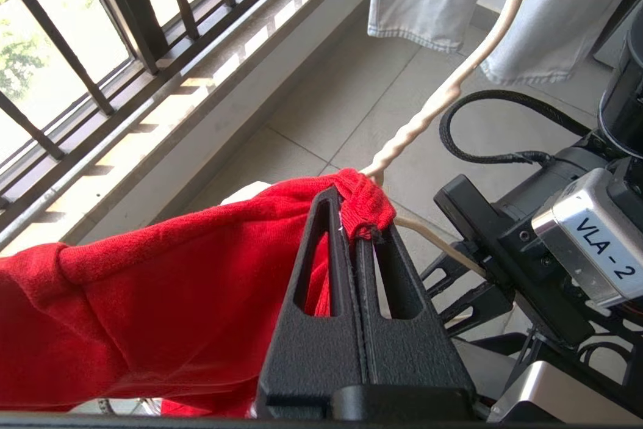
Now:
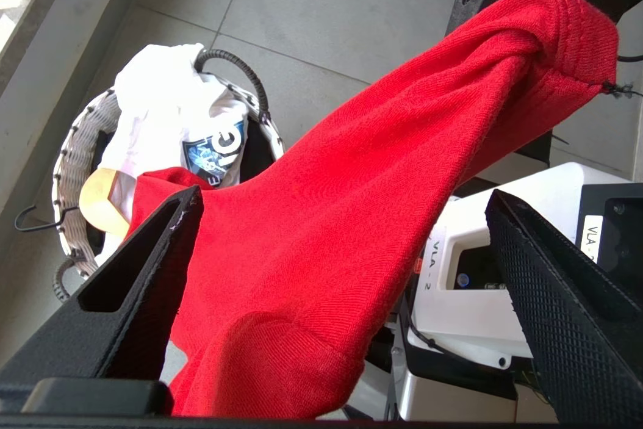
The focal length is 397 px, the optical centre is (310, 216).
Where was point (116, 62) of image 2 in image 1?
[233, 169]
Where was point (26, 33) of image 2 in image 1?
[169, 144]
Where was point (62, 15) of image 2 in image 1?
[203, 131]
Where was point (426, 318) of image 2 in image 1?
out of view
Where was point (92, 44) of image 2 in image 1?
[219, 154]
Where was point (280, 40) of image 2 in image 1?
[383, 181]
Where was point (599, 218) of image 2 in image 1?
out of view
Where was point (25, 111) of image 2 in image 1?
[147, 201]
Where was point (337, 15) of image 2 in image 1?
[444, 169]
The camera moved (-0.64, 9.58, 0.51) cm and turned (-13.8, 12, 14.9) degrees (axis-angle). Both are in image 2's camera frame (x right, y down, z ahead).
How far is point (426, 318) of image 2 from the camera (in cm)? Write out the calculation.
Match in image 1: out of view, so can't triangulate
Depth ≈ 46.1 cm
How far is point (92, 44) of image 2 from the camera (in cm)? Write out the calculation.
Match in image 1: (219, 154)
Lens distortion: small
Without the rotation = (219, 154) rotated by (13.8, -12, -14.9) degrees = (88, 84)
Shift in y = 84 − 44 = 40 px
Pixels from centre = 84 − 216 = -132 px
Depth = (focal length × move down − pixels from centre × move ahead) / shift = (397 × 9.58 − (-132) × 0.51) / 40 = (3803.26 − (-67.32)) / 40 = 3870.58 / 40 = 96.8 cm
